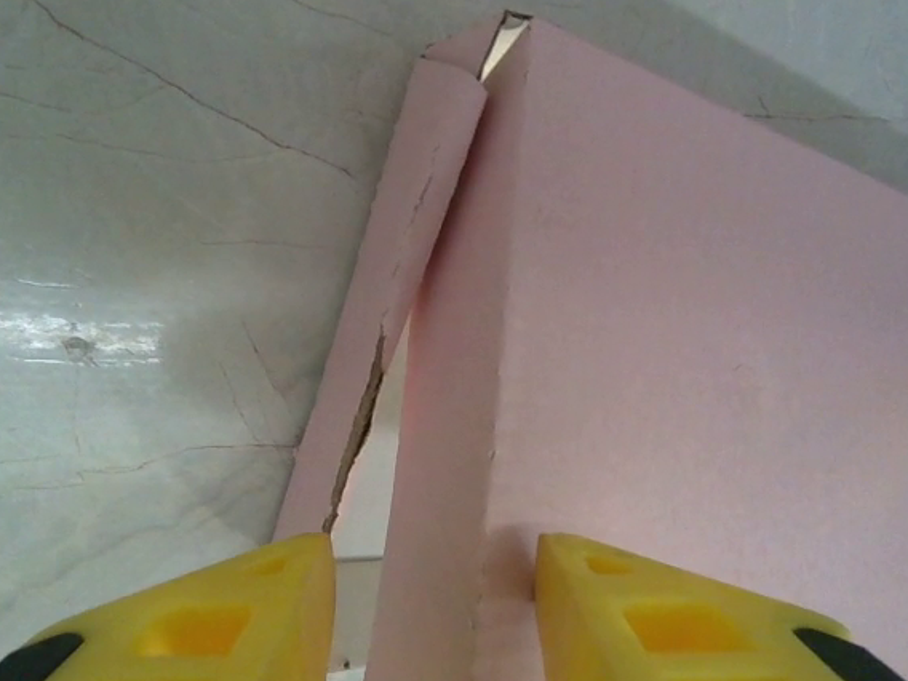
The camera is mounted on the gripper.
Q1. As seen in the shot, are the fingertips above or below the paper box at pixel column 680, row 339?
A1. below

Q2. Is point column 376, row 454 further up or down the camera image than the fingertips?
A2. up

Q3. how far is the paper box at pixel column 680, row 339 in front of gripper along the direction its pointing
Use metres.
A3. 0.033 metres

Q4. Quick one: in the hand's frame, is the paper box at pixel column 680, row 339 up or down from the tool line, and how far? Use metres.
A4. up by 0.021 metres

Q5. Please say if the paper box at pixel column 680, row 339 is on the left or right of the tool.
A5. right

